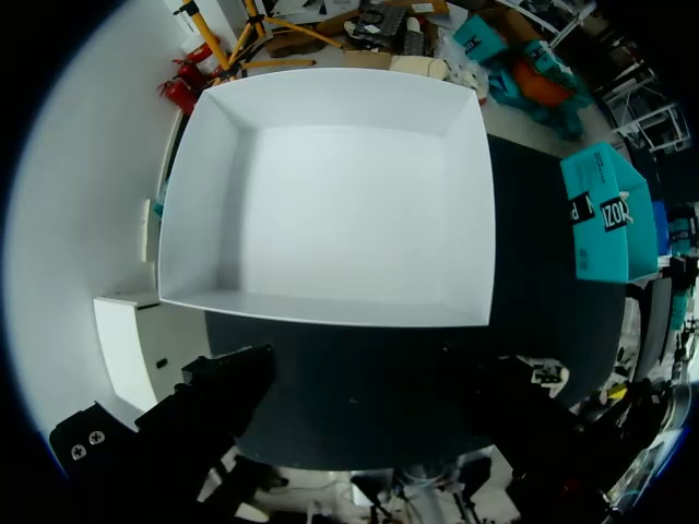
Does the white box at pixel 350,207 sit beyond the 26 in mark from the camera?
No
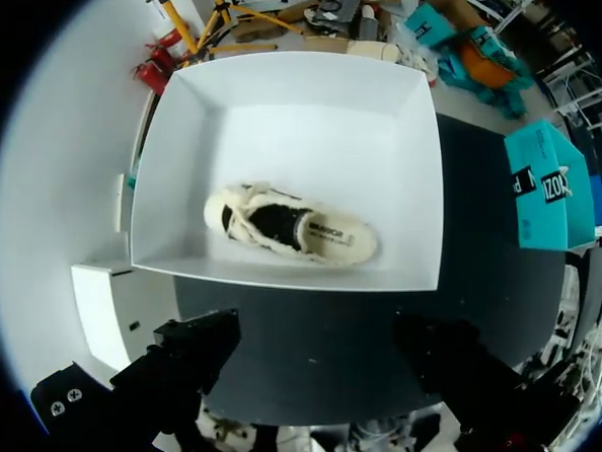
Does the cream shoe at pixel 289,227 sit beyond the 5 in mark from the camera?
Yes
